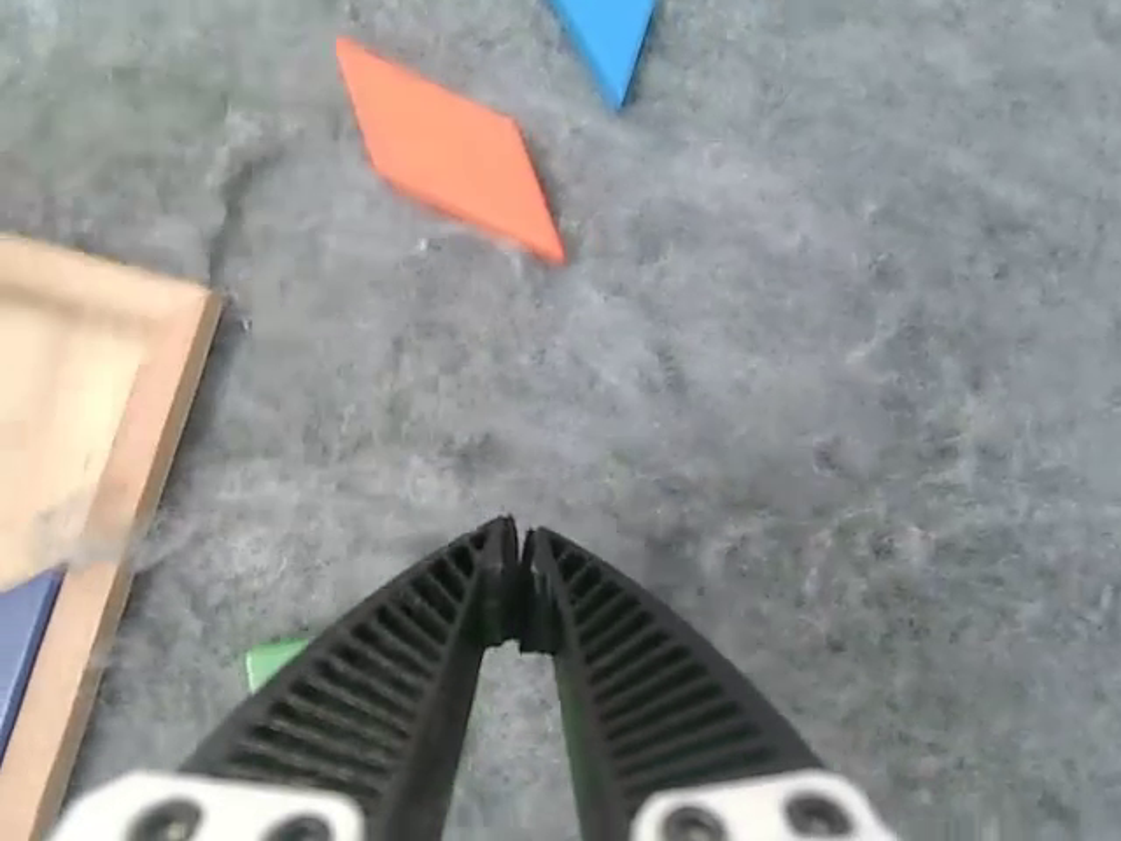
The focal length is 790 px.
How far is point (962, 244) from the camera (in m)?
0.20
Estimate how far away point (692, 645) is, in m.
0.10
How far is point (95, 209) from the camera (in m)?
0.18
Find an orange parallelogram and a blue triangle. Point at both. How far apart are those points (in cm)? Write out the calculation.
Orange parallelogram: pixel (452, 153), depth ≈ 18.7 cm
Blue triangle: pixel (605, 27), depth ≈ 19.4 cm
Gap across the image ≈ 4.9 cm
Depth gap = 19.4 - 18.7 = 0.7 cm
Distance = sqrt(gap across the image^2 + depth gap^2) = sqrt(4.9^2 + 0.7^2) = 4.9 cm
